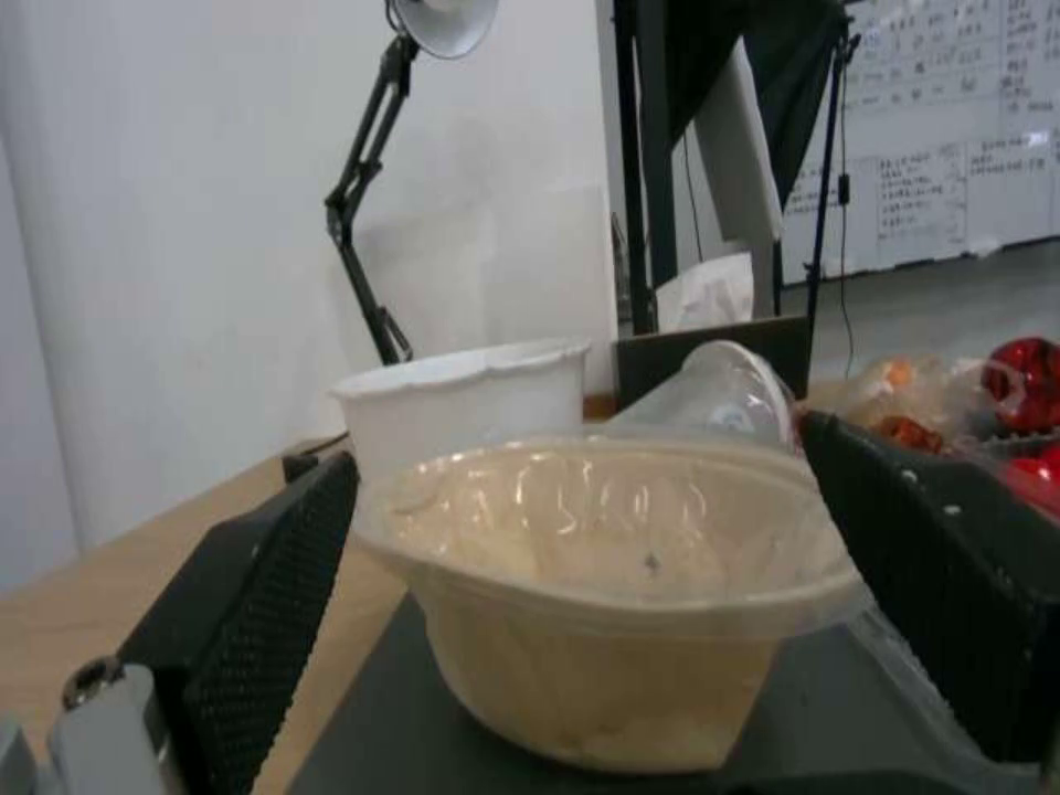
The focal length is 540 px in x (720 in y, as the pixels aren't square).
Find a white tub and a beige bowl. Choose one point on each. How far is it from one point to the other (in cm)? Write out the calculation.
White tub: at (464, 402), depth ≈ 36.9 cm
Beige bowl: at (597, 618), depth ≈ 13.6 cm
Offset across the image ≈ 7.4 cm
Depth offset = 36.9 − 13.6 = 23.3 cm
Total distance = √(offset across the image² + depth offset²) = √(7.4² + 23.3²) = 24.4 cm
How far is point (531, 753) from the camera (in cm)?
19.8
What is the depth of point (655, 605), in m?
0.132
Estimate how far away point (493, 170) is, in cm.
74.6
